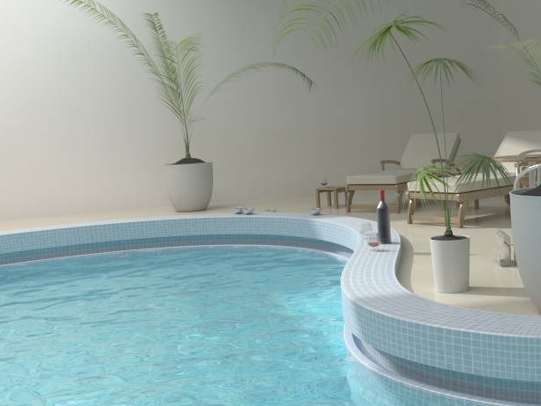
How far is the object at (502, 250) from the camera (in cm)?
560.3
